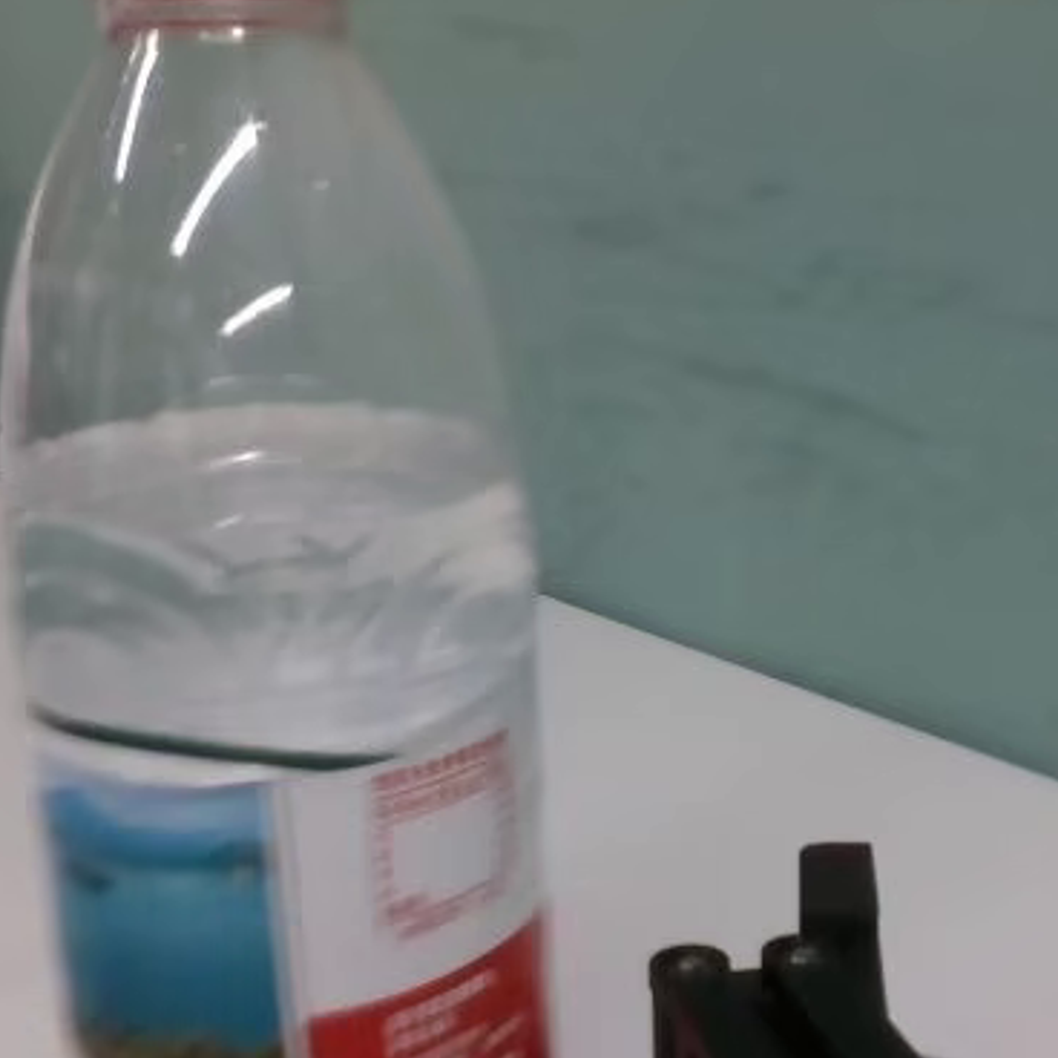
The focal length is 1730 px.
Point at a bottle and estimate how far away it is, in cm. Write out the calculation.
Position in the image: (277, 662)
Edges: (11, 613), (537, 595)
Size in pixels = √((537 - 11)² + (613 - 595)²) = 526 px
Real size ≈ 6.2 cm
Depth = focal length × real size / size in pixels = 1730 × 6.2 / 526 = 20.4 cm
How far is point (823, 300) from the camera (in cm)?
54.0
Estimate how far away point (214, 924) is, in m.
0.204
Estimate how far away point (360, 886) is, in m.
0.206
